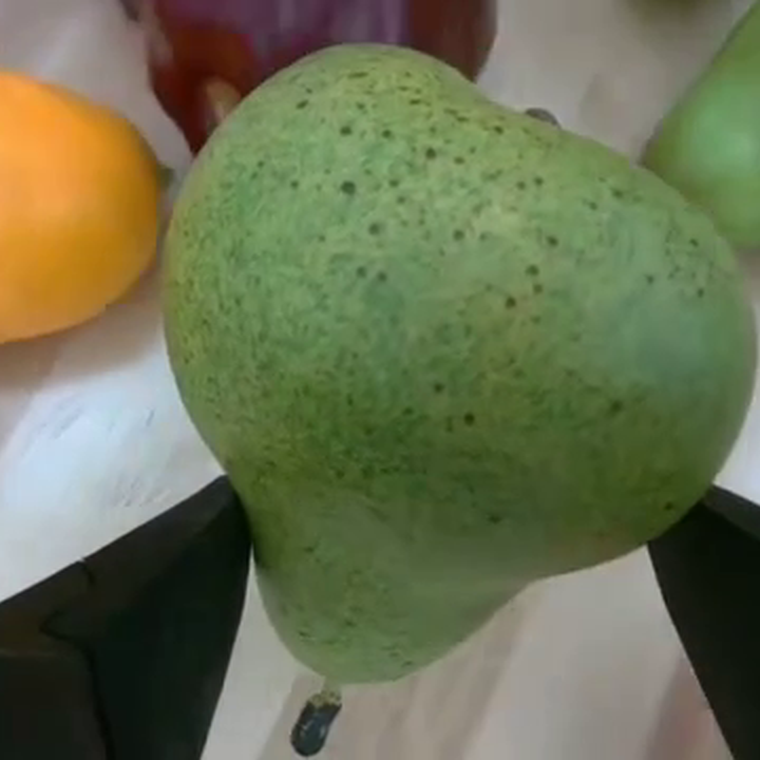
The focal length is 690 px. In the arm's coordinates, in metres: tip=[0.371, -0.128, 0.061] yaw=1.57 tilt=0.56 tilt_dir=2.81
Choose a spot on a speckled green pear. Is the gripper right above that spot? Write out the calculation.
Speckled green pear: at (459, 336)
Where the gripper would land: (445, 506)
Gap right in the image ~ -0.012 m (measured parallel to the ground, though from here the point appears right of the landing spot)
Gap up in the image ~ 0.016 m
Image right, in the arm's axes = (cos(yaw), sin(yaw)) = (cos(1.57), sin(1.57)) = (0.001, 1.000)
Image up, in the arm's axes = (-sin(yaw), cos(yaw)) = (-1.000, 0.001)
Move = gap right * image right + gap up * image up = -0.012 * (0.001, 1.000) + 0.016 * (-1.000, 0.001) = (-0.016, -0.012) m
Target = tip + move = (0.371, -0.128) + (-0.016, -0.012) = (0.355, -0.140) m
Length of the move = sqrt((-0.016)**2 + (-0.012)**2) = 0.02000 m
Lined up (within 0.02 m)? 0.02000 >= 0.02, so no
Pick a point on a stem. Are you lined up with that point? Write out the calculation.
Stem: at (313, 720)
Where the gripper would land: (445, 506)
Gap right in the image ~ -0.014 m
Gap up in the image ~ -0.050 m
Image right, in the arm's axes = (cos(yaw), sin(yaw)) = (cos(1.57), sin(1.57)) = (0.001, 1.000)
Image up, in the arm's axes = (-sin(yaw), cos(yaw)) = (-1.000, 0.001)
Move = gap right * image right + gap up * image up = -0.014 * (0.001, 1.000) + (-0.050) * (-1.000, 0.001) = (0.050, -0.014) m
Target = tip + move = (0.371, -0.128) + (0.050, -0.014) = (0.421, -0.142) m
Length of the move = sqrt(0.050**2 + (-0.014)**2) = 0.052 m
Lined up (within 0.02 m)? 0.052 >= 0.02, so no
